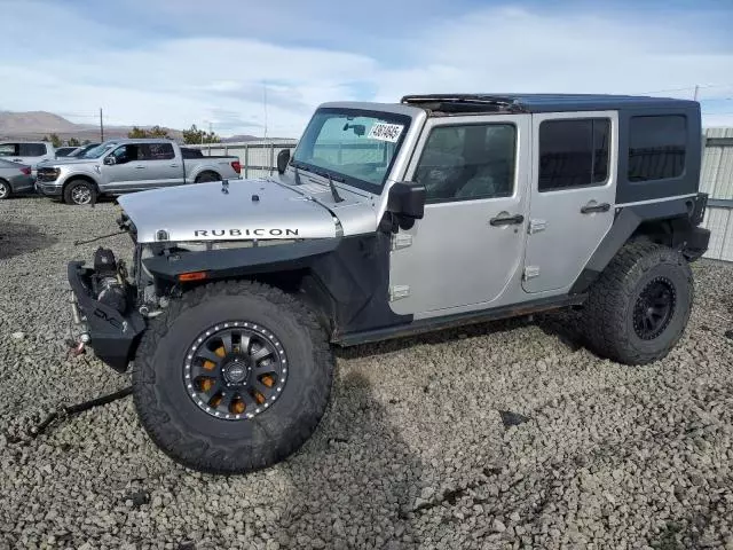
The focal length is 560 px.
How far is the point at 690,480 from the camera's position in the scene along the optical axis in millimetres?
3031

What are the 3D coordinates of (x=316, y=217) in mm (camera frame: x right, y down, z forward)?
(-285, -330, 3207)

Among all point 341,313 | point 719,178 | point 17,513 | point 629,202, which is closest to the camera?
point 17,513

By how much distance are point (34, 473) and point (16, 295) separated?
3.52 m

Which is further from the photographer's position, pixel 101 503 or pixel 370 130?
pixel 370 130

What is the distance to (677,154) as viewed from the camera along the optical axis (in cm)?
434

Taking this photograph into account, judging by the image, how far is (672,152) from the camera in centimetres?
431

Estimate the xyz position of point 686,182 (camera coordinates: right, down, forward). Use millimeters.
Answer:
(2516, -725, 4414)

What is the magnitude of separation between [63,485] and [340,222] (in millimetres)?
1988

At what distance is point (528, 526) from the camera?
2.69 m

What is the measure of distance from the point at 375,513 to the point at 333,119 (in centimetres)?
281

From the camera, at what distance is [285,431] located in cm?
298

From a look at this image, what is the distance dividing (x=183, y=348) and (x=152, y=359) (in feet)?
0.52

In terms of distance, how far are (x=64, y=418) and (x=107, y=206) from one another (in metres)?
12.2

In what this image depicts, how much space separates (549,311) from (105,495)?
3.10 m

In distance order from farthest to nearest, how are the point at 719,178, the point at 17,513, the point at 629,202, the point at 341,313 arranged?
the point at 719,178 → the point at 629,202 → the point at 341,313 → the point at 17,513

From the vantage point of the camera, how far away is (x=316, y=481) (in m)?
2.99

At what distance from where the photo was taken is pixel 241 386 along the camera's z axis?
3.00 m

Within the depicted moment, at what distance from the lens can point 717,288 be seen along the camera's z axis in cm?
654

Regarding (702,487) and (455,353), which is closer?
(702,487)

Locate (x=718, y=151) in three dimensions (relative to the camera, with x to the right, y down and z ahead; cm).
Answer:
(556, -194, 886)

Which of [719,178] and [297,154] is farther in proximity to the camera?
[719,178]

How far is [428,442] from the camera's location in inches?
132
